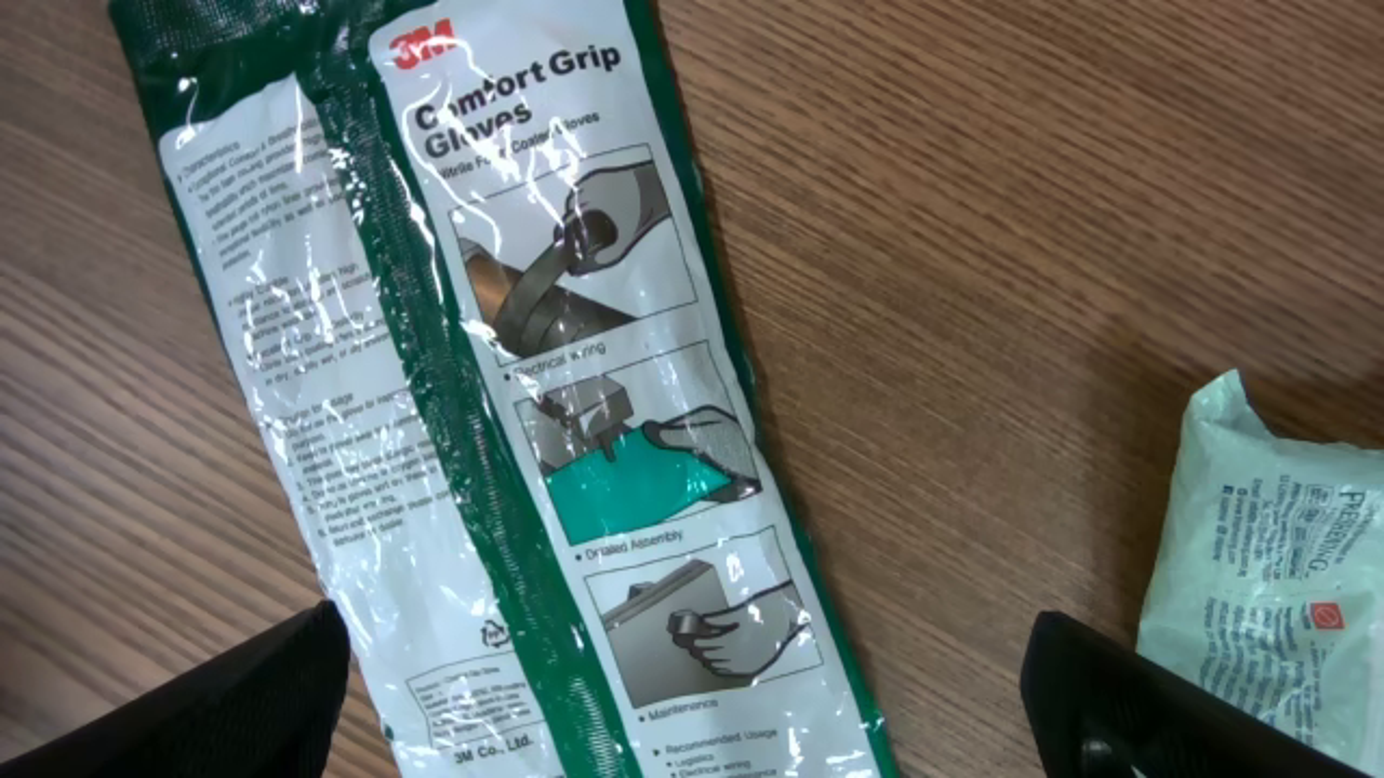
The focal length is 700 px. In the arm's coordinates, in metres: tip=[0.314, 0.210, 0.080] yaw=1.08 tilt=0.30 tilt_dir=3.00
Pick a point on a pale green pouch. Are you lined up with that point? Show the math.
Pale green pouch: pixel (1266, 565)
Spot straight below the gripper: (719, 482)
Error right in the image ~ 0.114 m
Error up in the image ~ -0.008 m
Image right, in the arm's axes = (cos(yaw), sin(yaw)) = (cos(1.08), sin(1.08)) = (0.471, 0.882)
Image up, in the arm's axes = (-sin(yaw), cos(yaw)) = (-0.882, 0.471)
Move = error right * image right + error up * image up = 0.114 * (0.471, 0.882) + (-0.008) * (-0.882, 0.471) = (0.061, 0.097) m
Goal = tip + move = (0.314, 0.210) + (0.061, 0.097) = (0.375, 0.307) m
Distance to move = sqrt(0.061**2 + 0.097**2) = 0.115 m
Lined up (within 0.02 m)? 0.115 >= 0.02, so no
